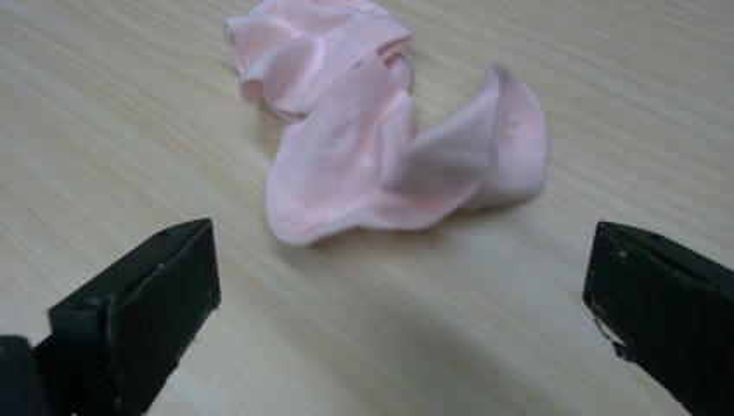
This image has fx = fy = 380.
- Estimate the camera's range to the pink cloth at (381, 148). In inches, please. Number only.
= 6.7
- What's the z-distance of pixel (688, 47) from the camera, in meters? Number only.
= 0.187
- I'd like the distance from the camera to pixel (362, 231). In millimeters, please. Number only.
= 166
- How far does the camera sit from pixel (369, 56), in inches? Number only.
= 6.8
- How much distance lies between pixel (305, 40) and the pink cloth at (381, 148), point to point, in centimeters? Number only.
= 6.6
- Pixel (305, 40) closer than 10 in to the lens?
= Yes.
